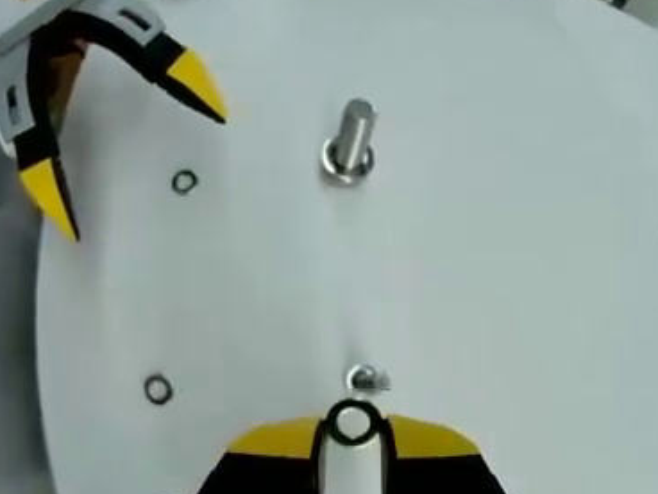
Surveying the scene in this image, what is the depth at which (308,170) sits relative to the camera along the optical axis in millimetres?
263

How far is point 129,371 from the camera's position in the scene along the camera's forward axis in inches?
8.06

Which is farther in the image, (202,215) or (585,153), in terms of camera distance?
(585,153)

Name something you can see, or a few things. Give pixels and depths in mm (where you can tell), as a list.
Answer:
- small bolt (365, 380): 218 mm
- washer (354, 425)

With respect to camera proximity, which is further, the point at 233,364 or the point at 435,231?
the point at 435,231

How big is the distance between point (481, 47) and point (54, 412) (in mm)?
497

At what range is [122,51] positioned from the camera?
0.618ft

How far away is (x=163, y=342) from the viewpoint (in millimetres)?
214

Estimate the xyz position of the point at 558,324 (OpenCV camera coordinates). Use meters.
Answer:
(0.172, 0.058, 0.243)

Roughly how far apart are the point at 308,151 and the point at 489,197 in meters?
0.141

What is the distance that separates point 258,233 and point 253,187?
0.114 ft

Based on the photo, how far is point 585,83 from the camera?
0.351 m

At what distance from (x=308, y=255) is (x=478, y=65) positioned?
0.856ft

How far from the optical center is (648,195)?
30.4 cm

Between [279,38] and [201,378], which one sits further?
[279,38]

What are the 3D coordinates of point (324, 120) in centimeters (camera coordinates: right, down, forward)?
(-0.4, -9.7, 28.0)

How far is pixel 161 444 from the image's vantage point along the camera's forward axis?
0.629ft

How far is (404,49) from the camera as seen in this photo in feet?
1.054
